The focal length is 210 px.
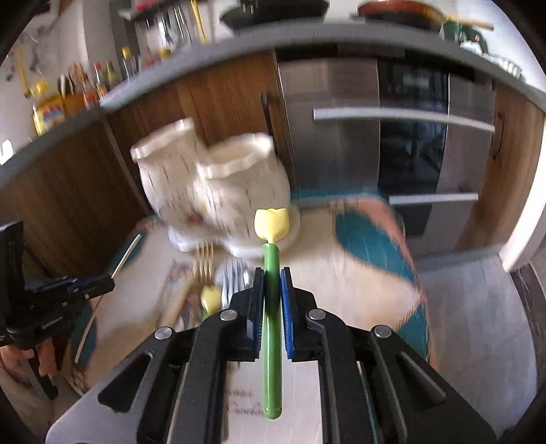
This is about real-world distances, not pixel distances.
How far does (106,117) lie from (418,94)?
30.53 inches

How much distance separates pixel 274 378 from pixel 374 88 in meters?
0.471

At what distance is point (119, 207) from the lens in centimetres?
48.3

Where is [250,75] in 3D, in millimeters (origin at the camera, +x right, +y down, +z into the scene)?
(-40, -293, 340)

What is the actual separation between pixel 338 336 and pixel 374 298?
134mm

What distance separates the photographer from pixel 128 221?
51.4cm

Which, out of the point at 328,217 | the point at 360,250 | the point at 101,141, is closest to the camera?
the point at 360,250

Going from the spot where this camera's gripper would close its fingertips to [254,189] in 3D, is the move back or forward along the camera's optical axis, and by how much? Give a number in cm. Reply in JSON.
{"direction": "forward", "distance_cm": 5.4}

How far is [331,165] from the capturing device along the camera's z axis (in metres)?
0.454

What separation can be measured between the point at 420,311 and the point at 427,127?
1.398 feet

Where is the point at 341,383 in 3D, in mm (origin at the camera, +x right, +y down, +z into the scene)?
(20, 45, 44)

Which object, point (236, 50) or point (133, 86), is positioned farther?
point (133, 86)

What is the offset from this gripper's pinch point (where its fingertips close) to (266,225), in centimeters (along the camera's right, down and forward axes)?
(-0.4, -3.5, 1.1)

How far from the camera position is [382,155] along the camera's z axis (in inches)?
16.40

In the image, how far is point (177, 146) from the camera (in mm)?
188

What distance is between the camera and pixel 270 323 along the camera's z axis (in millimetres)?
100

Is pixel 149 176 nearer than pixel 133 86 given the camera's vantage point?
Yes

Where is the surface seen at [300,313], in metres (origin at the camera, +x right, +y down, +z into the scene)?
(0.013, 0.038, 0.083)

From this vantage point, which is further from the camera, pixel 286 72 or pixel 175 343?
pixel 286 72

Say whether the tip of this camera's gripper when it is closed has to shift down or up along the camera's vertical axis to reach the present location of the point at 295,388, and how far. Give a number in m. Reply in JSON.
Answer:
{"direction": "down", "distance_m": 0.092}

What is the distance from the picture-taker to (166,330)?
0.067 m

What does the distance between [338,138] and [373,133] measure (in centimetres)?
8.2

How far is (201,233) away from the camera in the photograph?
247 millimetres

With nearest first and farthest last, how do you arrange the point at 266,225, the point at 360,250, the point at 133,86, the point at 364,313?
the point at 266,225 → the point at 364,313 → the point at 360,250 → the point at 133,86

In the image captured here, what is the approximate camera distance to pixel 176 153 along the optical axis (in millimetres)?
190

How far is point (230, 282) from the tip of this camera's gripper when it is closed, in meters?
0.110

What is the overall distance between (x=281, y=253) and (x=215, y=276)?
8.2cm
